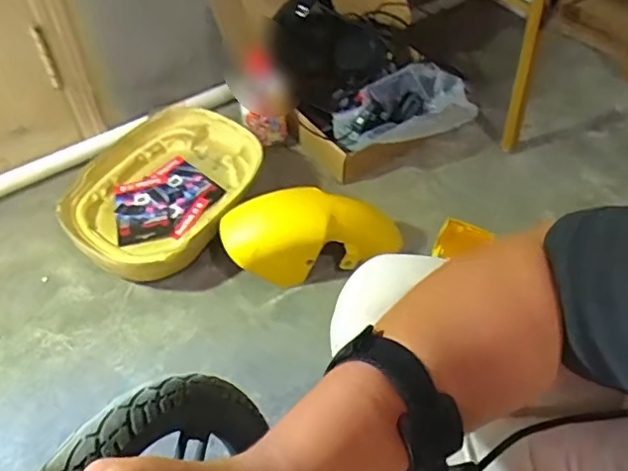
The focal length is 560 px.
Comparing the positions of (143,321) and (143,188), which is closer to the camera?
(143,321)

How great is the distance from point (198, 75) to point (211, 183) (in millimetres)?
330

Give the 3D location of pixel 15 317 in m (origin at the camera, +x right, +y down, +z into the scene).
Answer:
(-0.528, 0.144, 0.988)

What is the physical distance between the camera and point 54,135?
114.9 cm

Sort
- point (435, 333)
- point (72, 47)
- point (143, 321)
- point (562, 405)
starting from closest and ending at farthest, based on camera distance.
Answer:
point (435, 333)
point (562, 405)
point (143, 321)
point (72, 47)

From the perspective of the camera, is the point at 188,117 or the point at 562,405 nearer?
the point at 562,405

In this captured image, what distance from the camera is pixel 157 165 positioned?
1.125 metres

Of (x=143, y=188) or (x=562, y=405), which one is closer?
(x=562, y=405)

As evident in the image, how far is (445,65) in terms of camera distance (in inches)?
50.32

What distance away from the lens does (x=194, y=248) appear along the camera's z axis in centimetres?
97.0

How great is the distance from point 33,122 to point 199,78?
0.368 meters

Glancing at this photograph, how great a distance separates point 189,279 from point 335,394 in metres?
0.811

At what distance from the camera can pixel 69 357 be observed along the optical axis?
92.6 cm

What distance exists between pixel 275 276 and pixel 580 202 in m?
0.680

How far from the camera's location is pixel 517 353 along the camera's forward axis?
0.299m

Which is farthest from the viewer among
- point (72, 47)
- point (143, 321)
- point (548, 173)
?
point (548, 173)

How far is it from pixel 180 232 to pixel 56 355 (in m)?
0.292

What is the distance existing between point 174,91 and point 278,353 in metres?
0.711

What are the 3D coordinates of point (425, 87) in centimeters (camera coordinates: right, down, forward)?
(23.3, -31.0, 116.9)

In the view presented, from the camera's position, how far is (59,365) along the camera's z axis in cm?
92.0

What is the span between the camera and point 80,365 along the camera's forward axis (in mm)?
914

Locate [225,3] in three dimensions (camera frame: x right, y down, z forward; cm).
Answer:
(-17.9, -47.0, 113.0)

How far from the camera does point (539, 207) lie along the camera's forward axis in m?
1.186
